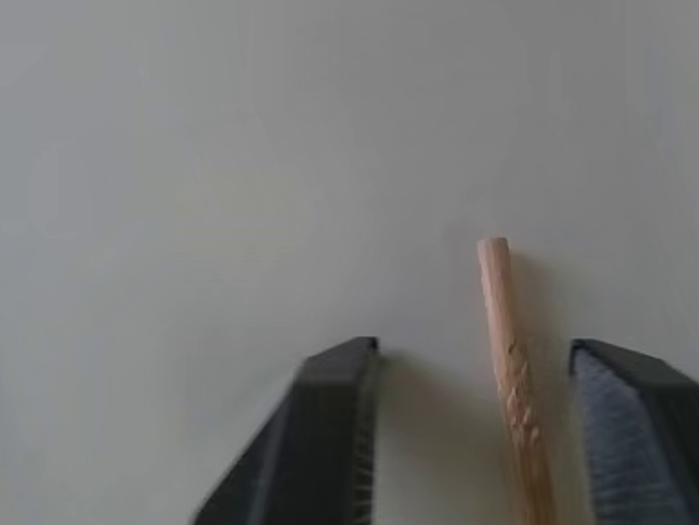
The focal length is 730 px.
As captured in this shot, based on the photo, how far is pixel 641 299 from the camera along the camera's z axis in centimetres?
10.5

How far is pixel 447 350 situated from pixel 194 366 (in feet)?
0.12

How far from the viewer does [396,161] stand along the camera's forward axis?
4.42 inches

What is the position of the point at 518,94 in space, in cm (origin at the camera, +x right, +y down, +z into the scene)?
(2.7, -2.7, 11.5)

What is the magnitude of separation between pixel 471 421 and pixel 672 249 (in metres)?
0.04

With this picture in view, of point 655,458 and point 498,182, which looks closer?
point 655,458

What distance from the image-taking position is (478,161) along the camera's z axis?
0.367 feet

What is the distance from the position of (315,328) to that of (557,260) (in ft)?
0.12

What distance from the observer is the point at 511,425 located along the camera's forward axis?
99 mm

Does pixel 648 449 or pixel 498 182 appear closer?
pixel 648 449

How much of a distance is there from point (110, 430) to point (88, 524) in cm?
1.3

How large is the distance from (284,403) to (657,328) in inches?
2.19

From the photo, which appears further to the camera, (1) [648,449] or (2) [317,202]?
(2) [317,202]

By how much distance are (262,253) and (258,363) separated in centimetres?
1.6

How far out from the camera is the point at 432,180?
11.1 cm

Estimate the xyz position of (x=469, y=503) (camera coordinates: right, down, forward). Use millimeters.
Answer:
(16, 33, 96)

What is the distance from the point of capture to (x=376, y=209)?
0.362ft

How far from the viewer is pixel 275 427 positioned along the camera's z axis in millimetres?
85

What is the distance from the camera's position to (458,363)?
10.3 centimetres

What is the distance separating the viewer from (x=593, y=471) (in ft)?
0.33

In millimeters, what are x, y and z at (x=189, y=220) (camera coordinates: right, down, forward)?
(-23, -6, 111)
